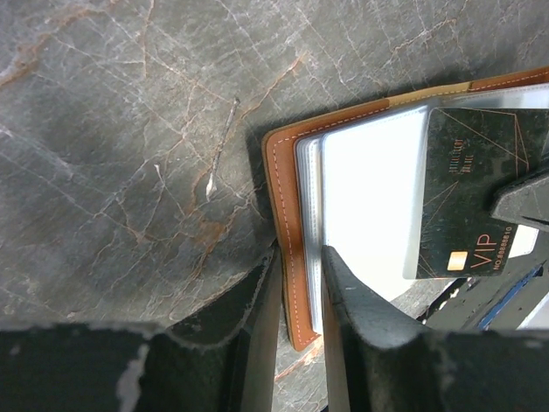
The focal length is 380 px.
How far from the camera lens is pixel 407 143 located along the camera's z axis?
15.1cm

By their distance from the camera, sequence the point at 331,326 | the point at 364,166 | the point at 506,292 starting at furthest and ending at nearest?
the point at 506,292, the point at 364,166, the point at 331,326

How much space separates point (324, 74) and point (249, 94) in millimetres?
31

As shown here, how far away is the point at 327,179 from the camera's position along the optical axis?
13.7 centimetres

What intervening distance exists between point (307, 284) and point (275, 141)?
0.064 m

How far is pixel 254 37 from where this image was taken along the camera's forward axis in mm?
119

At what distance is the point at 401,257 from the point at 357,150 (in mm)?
65

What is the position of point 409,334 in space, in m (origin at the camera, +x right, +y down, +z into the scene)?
(0.025, 0.024, 0.067)

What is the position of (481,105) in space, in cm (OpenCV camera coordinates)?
(8.7, -4.3, 15.3)

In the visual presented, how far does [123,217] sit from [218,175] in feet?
0.105

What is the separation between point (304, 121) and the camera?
5.23 inches

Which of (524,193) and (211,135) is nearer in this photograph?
(211,135)

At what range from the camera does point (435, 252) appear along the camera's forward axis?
0.581 ft

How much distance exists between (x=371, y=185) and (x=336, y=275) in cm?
5.3

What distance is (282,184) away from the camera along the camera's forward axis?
0.443 ft

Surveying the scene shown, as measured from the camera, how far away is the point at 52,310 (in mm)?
116

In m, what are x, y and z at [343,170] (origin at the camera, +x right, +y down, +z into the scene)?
(0.026, -0.013, 0.139)

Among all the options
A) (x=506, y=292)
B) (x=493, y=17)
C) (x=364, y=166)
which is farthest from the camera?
(x=506, y=292)

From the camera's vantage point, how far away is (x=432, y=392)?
0.107ft

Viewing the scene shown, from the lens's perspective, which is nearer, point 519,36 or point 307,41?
point 307,41

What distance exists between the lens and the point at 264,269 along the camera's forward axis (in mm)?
115

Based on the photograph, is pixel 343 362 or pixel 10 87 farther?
pixel 10 87
